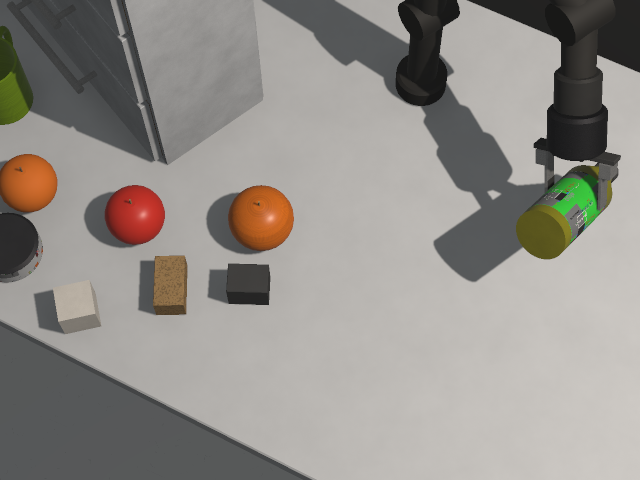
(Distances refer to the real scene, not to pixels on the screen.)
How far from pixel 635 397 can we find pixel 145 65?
0.711m

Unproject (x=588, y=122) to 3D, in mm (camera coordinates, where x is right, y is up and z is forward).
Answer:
(301, 132, 1505)

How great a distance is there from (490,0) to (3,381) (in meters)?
1.099

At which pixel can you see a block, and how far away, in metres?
(77,307), 1.645 metres

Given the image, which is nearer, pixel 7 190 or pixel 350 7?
pixel 7 190

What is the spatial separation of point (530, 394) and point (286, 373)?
0.300 metres

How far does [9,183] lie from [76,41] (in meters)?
0.201

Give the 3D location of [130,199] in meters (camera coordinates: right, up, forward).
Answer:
(-0.235, 0.050, 1.664)

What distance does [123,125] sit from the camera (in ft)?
5.895

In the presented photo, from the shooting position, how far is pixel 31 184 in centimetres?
169.1

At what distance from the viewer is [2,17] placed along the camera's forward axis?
186.7 cm

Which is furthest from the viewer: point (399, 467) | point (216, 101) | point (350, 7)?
point (350, 7)

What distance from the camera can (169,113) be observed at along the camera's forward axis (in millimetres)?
1668

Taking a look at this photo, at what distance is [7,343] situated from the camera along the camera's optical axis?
2440mm

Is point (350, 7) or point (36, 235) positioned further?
point (350, 7)

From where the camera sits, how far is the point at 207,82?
1671mm

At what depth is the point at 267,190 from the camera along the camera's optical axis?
1.678 meters

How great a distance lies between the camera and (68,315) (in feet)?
5.383
